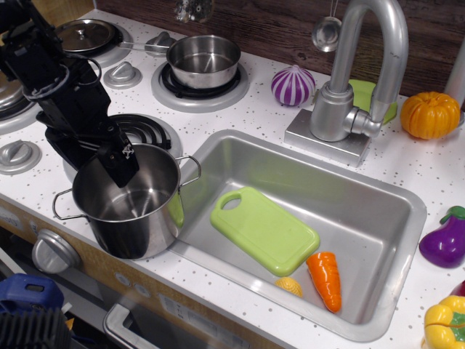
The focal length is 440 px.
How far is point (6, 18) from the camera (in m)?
0.291
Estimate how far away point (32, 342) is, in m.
0.205
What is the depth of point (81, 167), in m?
0.437
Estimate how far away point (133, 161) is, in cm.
40.5
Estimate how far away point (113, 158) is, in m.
0.377
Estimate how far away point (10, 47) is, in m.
0.327
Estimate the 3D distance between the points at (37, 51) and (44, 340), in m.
0.212
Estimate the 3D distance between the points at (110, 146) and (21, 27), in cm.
11.3
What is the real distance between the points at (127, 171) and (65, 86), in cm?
9.8
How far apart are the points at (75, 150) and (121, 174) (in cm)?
6.7
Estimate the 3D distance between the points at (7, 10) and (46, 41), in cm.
5.5
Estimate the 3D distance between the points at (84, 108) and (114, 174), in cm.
6.1
